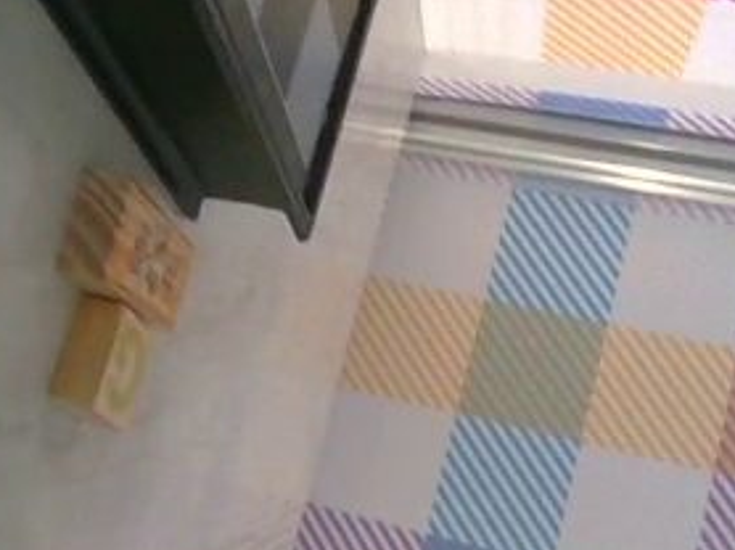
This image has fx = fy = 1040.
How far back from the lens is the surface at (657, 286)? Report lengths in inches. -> 30.3
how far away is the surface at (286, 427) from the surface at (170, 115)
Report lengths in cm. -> 30.0
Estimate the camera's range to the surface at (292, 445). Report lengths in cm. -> 58.4
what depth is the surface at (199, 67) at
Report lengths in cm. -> 25.4
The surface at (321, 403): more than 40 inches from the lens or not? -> No
